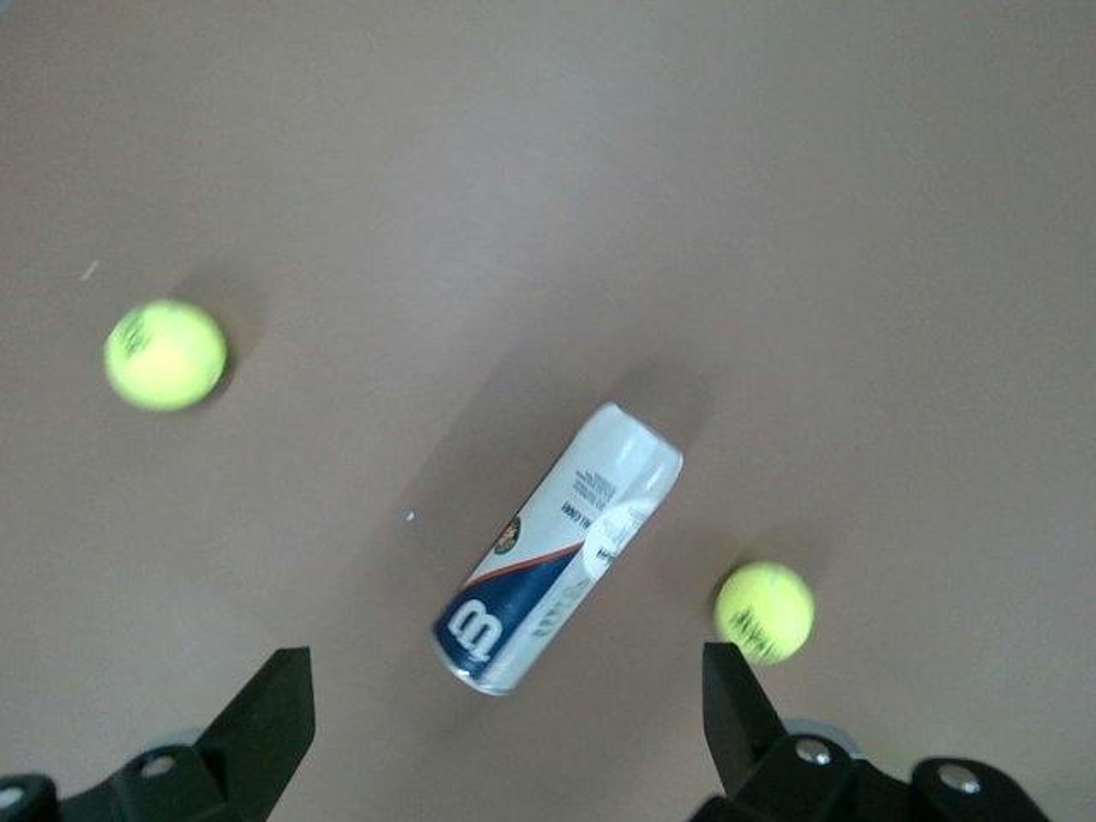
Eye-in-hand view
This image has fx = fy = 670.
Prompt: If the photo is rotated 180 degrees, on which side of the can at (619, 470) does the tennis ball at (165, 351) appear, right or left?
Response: right

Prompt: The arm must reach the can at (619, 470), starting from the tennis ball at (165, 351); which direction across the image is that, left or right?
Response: right

